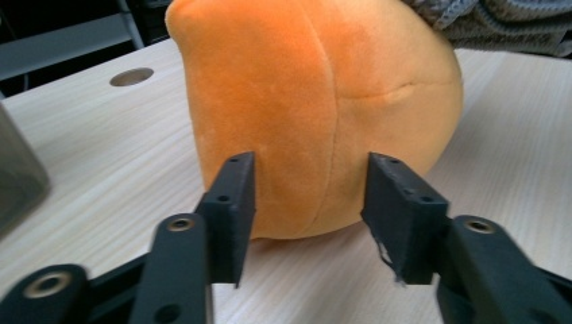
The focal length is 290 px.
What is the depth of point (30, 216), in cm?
18.2
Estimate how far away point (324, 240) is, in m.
0.15
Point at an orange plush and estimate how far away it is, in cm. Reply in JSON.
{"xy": [323, 77], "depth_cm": 11.1}
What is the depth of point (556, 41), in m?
0.14
